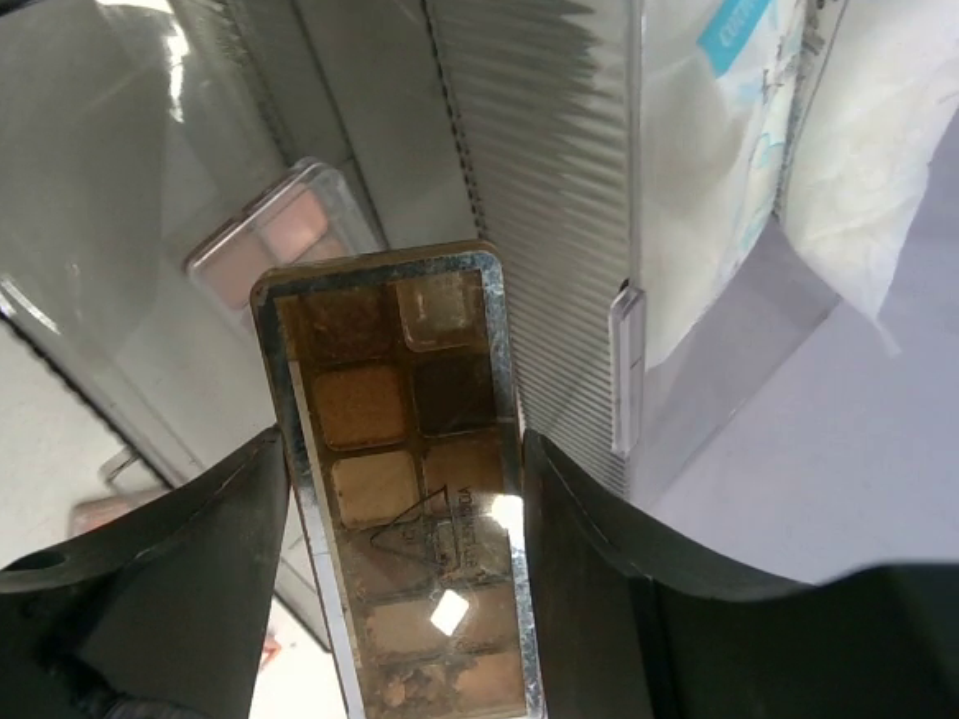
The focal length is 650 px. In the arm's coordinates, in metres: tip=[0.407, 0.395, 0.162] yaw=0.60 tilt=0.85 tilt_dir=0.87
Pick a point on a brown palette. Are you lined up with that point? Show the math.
Brown palette: pixel (400, 509)
Where the gripper would land if it went straight down: (405, 440)
Offset right in the picture: about -0.011 m
Offset up in the picture: about -0.006 m
Picture right, in the arm's axes = (cos(yaw), sin(yaw)) = (cos(0.60), sin(0.60)) = (0.825, 0.565)
Picture up, in the arm's axes = (-sin(yaw), cos(yaw)) = (-0.565, 0.825)
Move = offset right * picture right + offset up * picture up = -0.011 * (0.825, 0.565) + (-0.006) * (-0.565, 0.825) = (-0.006, -0.011) m
Goal = tip + move = (0.407, 0.395) + (-0.006, -0.011) = (0.401, 0.384) m
Distance to move = sqrt((-0.006)^2 + (-0.011)^2) = 0.013 m
Lined up (within 0.02 m)? 0.013 < 0.02, so yes
